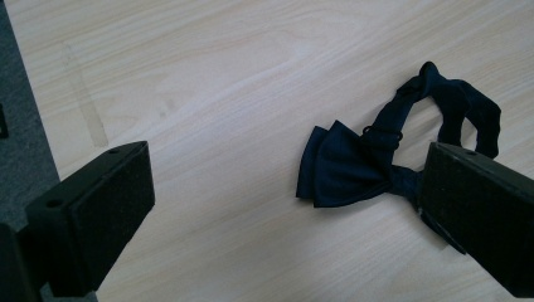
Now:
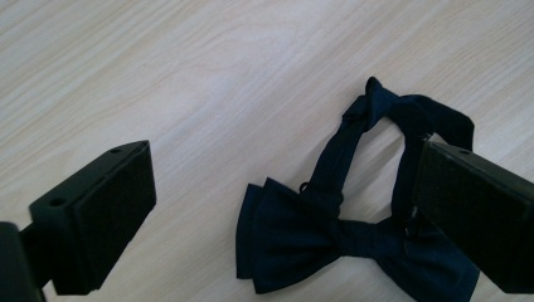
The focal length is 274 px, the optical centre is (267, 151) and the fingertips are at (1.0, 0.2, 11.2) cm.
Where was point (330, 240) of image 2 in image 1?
[382, 175]
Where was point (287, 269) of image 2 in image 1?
[343, 192]
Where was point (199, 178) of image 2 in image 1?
[273, 115]
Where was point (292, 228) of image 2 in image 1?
[351, 161]
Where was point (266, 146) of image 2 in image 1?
[332, 101]
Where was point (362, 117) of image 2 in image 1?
[416, 90]
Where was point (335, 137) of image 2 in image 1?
[391, 103]
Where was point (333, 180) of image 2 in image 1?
[390, 128]
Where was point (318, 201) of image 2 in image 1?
[379, 139]
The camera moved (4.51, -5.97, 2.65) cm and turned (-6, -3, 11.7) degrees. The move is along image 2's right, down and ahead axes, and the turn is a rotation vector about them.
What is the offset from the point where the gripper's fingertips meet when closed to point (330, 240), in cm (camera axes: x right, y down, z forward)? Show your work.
Same point in image 1: (382, 175)
Lens distortion: small
With the camera's turn undone = (382, 175) rotated by (6, 3, -11.7) degrees = (399, 121)
Disparity in y = 121 − 240 = -119 px
Pixels from centre = 121 − 151 = -30 px
Depth = (focal length × move down − pixels from centre × move ahead) / disparity = (274 × (-5.97) − (-30) × 2.65) / (-119) = (-1635.78 − (-79.5)) / (-119) = -1556.28 / (-119) = 13.1 cm
Right of the camera = (x − centre x) × depth / focal length = (330 − 267) × 13.1 / 274 = 3.0 cm
Down from the camera = (y − centre y) × depth / focal length = (240 − 151) × 13.1 / 274 = 4.3 cm
Offset = (right, down, depth) − fingertips = (3.0, 4.3, 13.1) − (1.0, 0.2, 11.2) = (2.0, 4.1, 1.9) cm
Between the fingers? no
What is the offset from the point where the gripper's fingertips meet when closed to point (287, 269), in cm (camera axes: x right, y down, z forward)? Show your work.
Same point in image 1: (343, 192)
Lens distortion: small
With the camera's turn undone = (343, 192) rotated by (6, 3, -11.7) degrees = (362, 146)
Disparity in y = 146 − 269 = -123 px
Pixels from centre = 146 − 151 = -5 px
Depth = (focal length × move down − pixels from centre × move ahead) / disparity = (274 × (-5.97) − (-5) × 2.65) / (-123) = (-1635.78 − (-13.25)) / (-123) = -1622.53 / (-123) = 13.2 cm
Right of the camera = (x − centre x) × depth / focal length = (287 − 267) × 13.2 / 274 = 1.0 cm
Down from the camera = (y − centre y) × depth / focal length = (269 − 151) × 13.2 / 274 = 5.7 cm
Offset = (right, down, depth) − fingertips = (1.0, 5.7, 13.2) − (1.0, 0.2, 11.2) = (0.0, 5.5, 2.0) cm
Between the fingers? no
